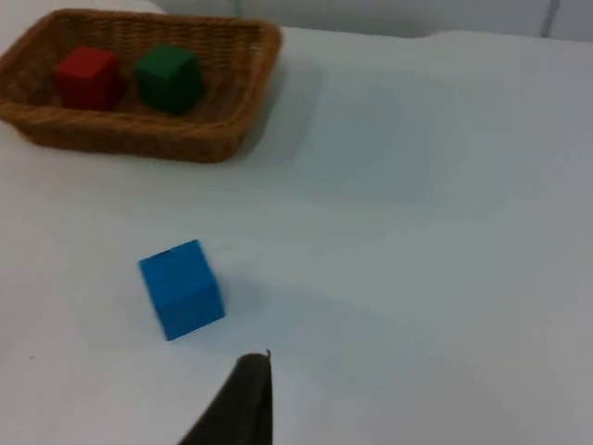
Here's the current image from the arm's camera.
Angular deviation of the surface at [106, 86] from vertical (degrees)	2
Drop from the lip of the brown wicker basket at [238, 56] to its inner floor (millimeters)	54
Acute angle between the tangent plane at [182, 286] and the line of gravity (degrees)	87
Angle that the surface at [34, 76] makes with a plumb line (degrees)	16
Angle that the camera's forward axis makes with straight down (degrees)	42
